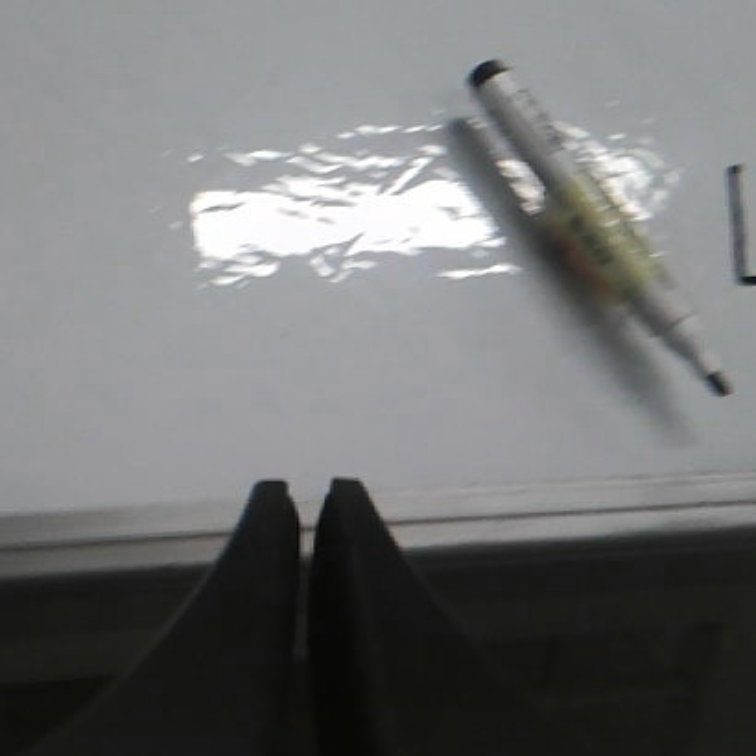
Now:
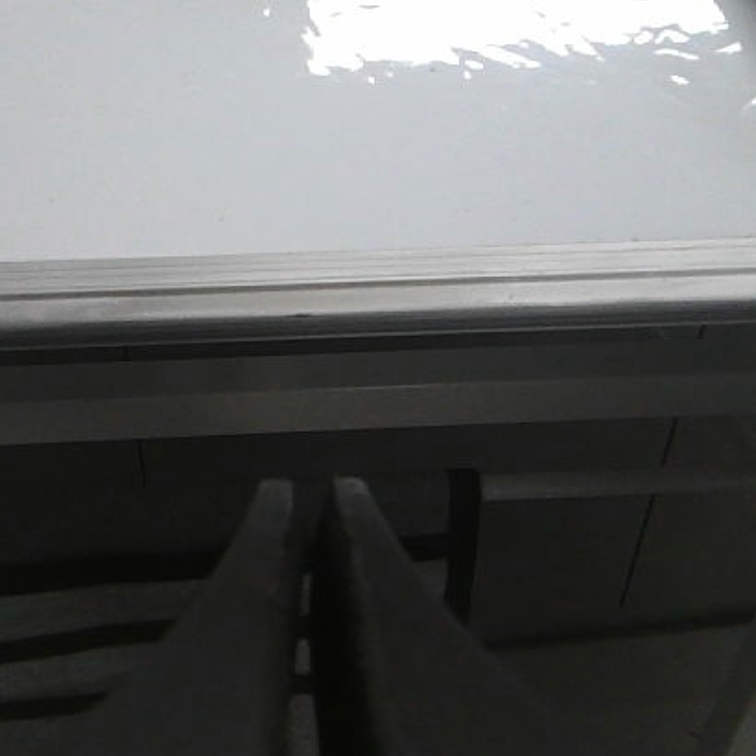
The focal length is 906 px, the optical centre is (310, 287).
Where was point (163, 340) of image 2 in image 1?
[31, 597]
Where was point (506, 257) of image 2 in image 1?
hidden
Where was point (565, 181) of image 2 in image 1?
[406, 432]
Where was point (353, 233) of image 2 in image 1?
[218, 484]
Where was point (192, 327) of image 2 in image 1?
[61, 583]
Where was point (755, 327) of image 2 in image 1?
[578, 562]
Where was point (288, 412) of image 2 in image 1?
hidden
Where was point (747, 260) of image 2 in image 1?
[566, 501]
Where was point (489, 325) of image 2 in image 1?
hidden
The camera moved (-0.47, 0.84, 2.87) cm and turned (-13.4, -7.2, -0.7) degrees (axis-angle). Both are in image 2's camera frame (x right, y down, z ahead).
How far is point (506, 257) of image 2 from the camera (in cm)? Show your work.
Same point in image 1: hidden, so can't triangulate
Depth: about 24.5 cm
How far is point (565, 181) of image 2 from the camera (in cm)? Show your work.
Same point in image 1: (406, 432)
Lens distortion: small
Without the rotation = (406, 432) rotated by (13.4, 7.2, 0.7) degrees = (522, 221)
Parallax in x = 522 - 565 = -43 px
Pixels from centre = 522 - 310 = 212 px
Depth = (focal length * move right - pixels from centre * move ahead) / parallax = (906 * (-0.47) - 212 * 2.87) / (-43) = (-425.82 - 608.44) / (-43) = -1034.26 / (-43) = 24.1 cm
